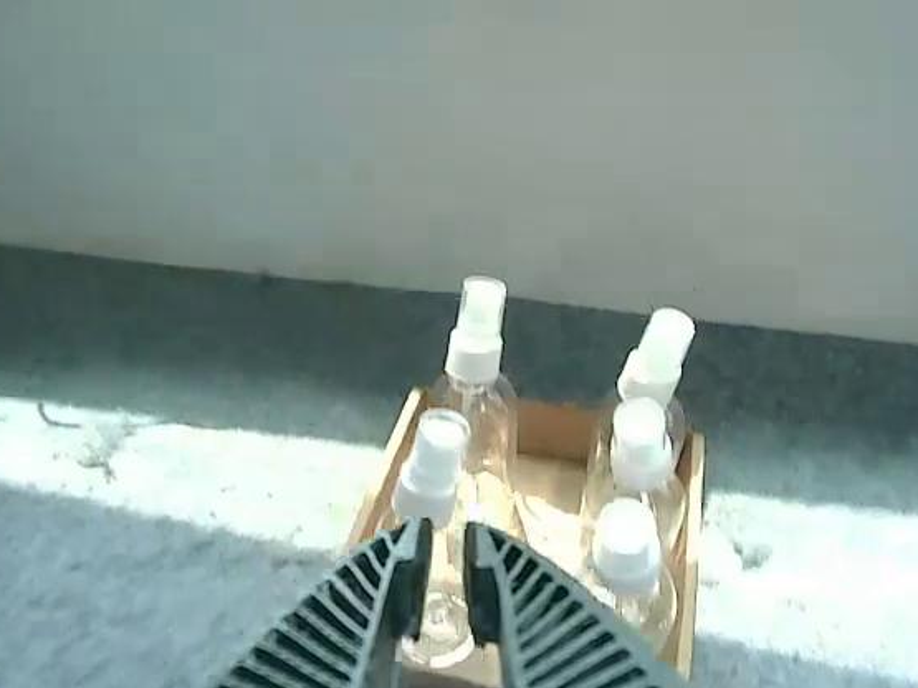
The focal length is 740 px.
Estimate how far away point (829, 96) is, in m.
0.375
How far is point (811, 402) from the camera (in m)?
0.449
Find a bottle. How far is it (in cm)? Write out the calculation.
Location: (472, 387)
Endpoints: (434, 404), (516, 404)
Apparent span = 516 − 434 = 82 px
True span ≈ 3.8 cm
Distance = focal length × true span ÷ apparent span = 740 × 3.8 ÷ 82 = 34.3 cm
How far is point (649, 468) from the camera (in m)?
0.267
